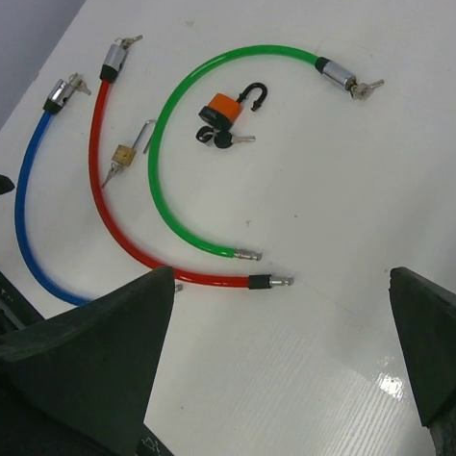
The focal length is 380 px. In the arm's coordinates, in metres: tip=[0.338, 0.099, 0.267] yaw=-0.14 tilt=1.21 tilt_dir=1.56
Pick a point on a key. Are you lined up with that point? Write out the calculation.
Key: at (225, 139)
Spot straight below the gripper: (372, 322)
Gap right in the picture ≈ -0.169 m
Gap up in the picture ≈ 0.237 m
Picture right, in the arm's axes = (cos(yaw), sin(yaw)) = (cos(-0.14), sin(-0.14)) = (0.990, -0.140)
Picture up, in the arm's axes = (-sin(yaw), cos(yaw)) = (0.140, 0.990)
Move = gap right × picture right + gap up × picture up = -0.169 × (0.990, -0.140) + 0.237 × (0.140, 0.990) = (-0.134, 0.258) m
Goal = tip + move = (0.338, 0.099) + (-0.134, 0.258) = (0.204, 0.357) m
Length of the move = √((-0.134)² + 0.258²) = 0.291 m
Lined up (within 0.02 m)? 0.291 ≥ 0.02, so no
